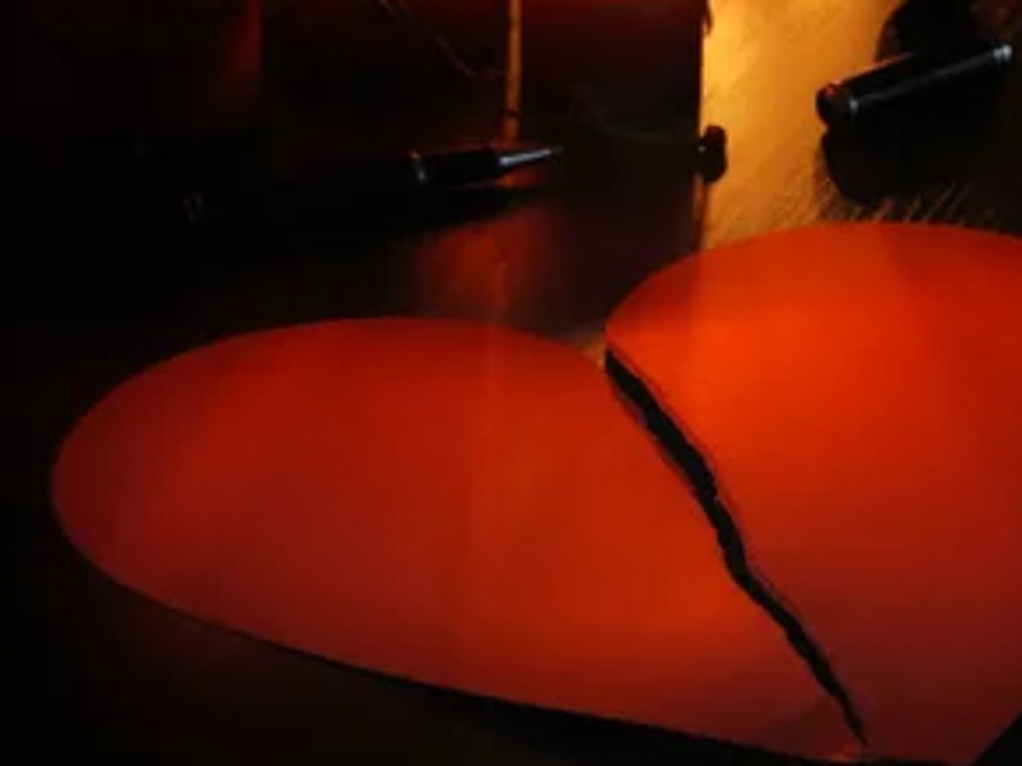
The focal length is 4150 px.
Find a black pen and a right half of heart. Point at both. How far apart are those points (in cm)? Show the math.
Black pen: at (358, 187), depth ≈ 114.4 cm
Right half of heart: at (918, 456), depth ≈ 103.7 cm
Difference across the image ≈ 15.9 cm
Depth difference = 114.4 - 103.7 = 10.7 cm
Straight-line distance = sqrt(difference across the image^2 + depth difference^2) = sqrt(15.9^2 + 10.7^2) = 19.2 cm
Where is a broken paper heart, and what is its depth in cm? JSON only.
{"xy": [673, 487], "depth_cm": 102.4}
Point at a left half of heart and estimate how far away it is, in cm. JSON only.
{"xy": [439, 529], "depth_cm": 100.7}
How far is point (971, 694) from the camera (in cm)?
96.1
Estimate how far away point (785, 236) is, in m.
1.138
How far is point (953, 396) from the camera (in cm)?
106.1
